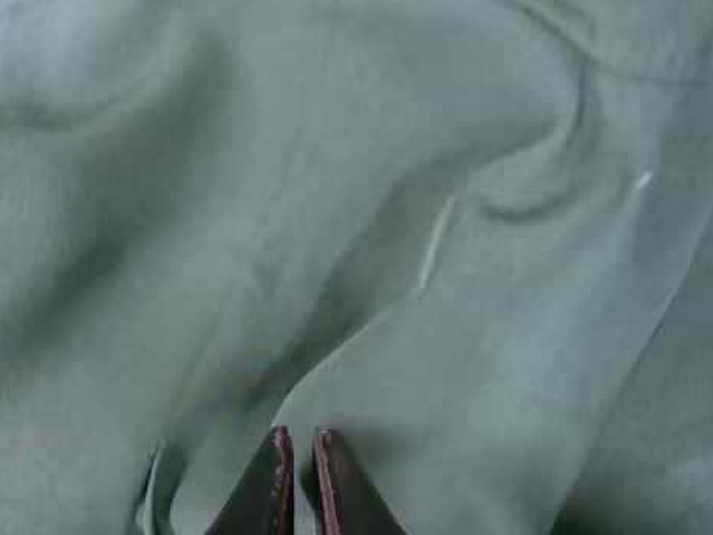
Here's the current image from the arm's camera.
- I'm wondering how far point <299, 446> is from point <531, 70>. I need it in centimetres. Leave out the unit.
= 11.9
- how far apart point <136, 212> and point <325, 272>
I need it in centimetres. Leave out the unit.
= 6.2
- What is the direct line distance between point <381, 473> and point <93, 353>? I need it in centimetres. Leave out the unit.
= 8.9
